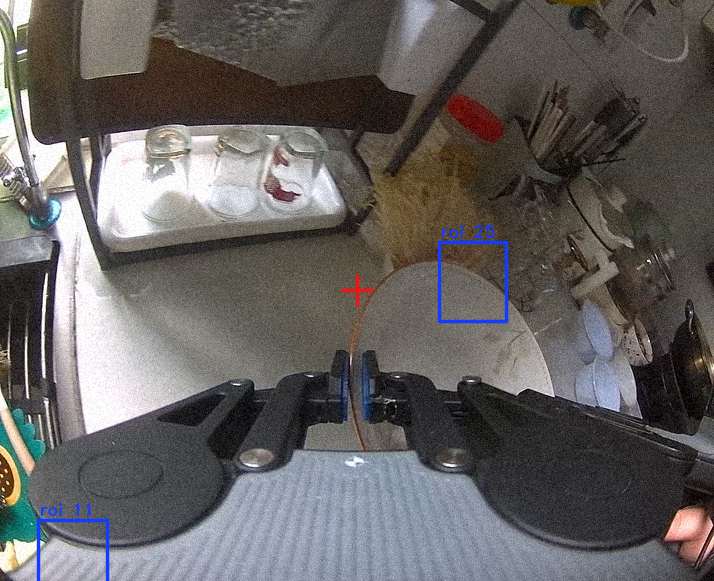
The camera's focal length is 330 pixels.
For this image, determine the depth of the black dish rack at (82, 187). 0.164 meters
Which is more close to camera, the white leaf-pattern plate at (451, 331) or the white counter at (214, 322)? the white leaf-pattern plate
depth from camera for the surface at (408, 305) 0.204 meters
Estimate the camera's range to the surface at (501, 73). 0.409 meters
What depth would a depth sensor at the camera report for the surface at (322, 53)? 0.188 meters
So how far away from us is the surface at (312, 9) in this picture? 0.147 meters
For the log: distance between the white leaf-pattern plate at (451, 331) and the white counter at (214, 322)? 0.195 meters
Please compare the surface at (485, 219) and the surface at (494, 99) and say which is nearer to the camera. the surface at (485, 219)
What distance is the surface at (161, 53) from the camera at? 0.166 meters
